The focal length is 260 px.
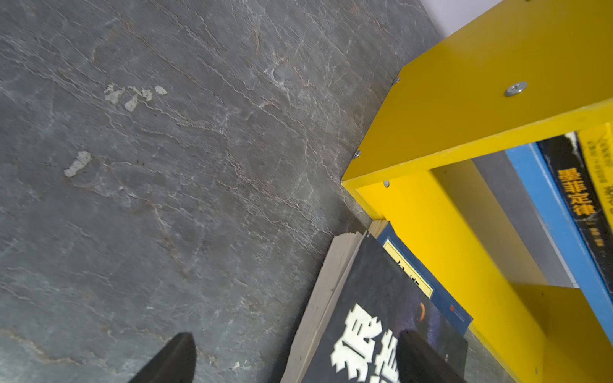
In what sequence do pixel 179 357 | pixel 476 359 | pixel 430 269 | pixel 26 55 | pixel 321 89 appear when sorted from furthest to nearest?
1. pixel 476 359
2. pixel 430 269
3. pixel 321 89
4. pixel 26 55
5. pixel 179 357

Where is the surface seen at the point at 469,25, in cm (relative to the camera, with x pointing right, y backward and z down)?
(17.1, -29.2, -16.4)

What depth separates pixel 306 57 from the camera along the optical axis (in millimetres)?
264

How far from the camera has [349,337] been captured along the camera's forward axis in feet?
0.65

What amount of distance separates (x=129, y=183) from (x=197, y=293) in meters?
0.08

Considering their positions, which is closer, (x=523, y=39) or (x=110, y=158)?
(x=110, y=158)

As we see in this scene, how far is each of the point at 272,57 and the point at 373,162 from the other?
0.427 ft

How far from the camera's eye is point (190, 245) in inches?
6.84

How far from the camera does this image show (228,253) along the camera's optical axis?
0.19 meters

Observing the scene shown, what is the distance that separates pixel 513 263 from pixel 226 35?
530 mm

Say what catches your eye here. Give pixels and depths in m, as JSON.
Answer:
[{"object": "black book", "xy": [578, 198], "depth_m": 0.166}]

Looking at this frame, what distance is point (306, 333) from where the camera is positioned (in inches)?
7.47

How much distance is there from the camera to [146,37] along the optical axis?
0.18 meters

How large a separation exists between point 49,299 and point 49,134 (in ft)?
0.28

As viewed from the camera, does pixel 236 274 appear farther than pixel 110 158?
Yes

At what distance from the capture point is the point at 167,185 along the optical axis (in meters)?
0.17

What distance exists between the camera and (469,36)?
274 mm

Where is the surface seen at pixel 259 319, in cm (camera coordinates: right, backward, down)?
(-3.6, -19.4, 9.3)
